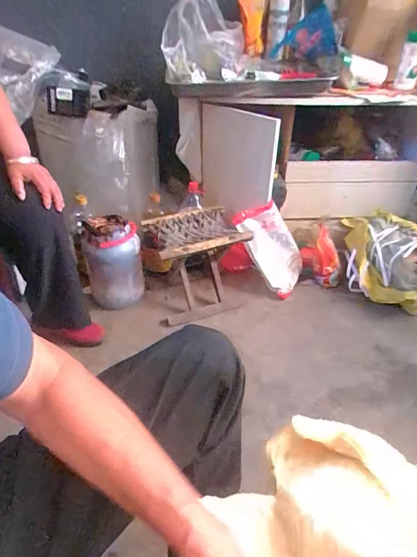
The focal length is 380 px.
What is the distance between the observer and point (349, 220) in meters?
1.379

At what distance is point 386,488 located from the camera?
44.0 cm

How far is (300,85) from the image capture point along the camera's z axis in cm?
102.5

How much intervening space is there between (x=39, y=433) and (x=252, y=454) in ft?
2.026

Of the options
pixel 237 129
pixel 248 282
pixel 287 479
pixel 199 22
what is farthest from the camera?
pixel 248 282

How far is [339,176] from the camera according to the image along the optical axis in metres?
1.313

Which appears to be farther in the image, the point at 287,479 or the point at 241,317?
the point at 241,317

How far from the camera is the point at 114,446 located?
0.320 m

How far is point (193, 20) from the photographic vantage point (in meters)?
1.046

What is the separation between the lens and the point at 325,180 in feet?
4.390

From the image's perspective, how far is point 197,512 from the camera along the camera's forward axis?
0.302 m

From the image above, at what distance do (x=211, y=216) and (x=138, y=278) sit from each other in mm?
296

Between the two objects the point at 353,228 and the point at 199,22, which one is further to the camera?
the point at 353,228

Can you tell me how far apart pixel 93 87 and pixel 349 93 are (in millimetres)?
788

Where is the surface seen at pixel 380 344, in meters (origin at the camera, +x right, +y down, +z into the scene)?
(0.469, 0.181, 1.035)

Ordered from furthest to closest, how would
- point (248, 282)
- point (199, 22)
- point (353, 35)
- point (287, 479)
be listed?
1. point (353, 35)
2. point (248, 282)
3. point (199, 22)
4. point (287, 479)

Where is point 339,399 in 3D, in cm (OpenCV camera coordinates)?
(34.0, 31.4, 97.7)

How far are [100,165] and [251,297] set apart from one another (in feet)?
2.126

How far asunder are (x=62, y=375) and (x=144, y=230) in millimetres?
852

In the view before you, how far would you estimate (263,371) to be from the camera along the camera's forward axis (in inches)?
40.56

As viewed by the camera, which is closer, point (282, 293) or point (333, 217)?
point (282, 293)

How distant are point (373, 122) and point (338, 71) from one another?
0.199 m

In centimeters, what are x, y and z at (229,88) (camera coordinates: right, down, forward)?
(5.6, -51.7, 105.1)
